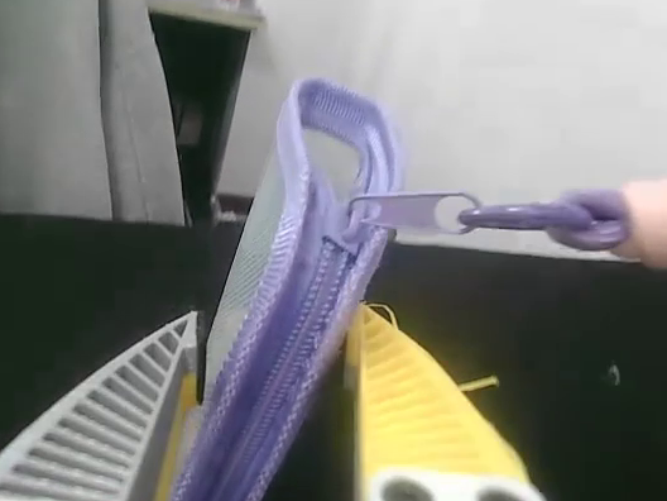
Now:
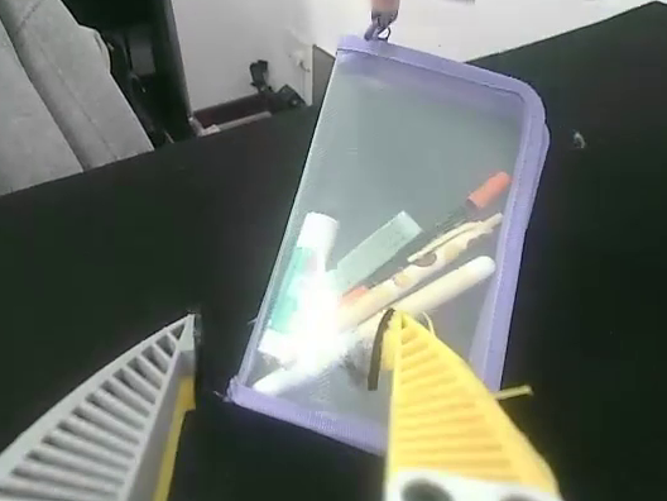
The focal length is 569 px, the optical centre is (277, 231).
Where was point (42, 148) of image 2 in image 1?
[83, 185]
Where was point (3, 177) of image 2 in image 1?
[33, 198]
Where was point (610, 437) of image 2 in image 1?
out of view
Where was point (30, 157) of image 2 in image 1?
[68, 189]
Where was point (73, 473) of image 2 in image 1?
on the gripper
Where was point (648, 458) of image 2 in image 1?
out of view
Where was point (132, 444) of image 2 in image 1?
on the gripper
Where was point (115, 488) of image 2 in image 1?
on the gripper
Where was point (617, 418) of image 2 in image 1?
out of view
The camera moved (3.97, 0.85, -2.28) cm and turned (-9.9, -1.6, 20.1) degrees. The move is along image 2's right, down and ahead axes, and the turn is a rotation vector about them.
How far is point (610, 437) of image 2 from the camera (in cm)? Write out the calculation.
Same point in image 1: out of view, so can't triangulate
Estimated depth: about 28.7 cm
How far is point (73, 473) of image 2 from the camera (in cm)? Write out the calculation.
Same point in image 1: it moves with the camera, so can't triangulate
Estimated depth: about 8.8 cm
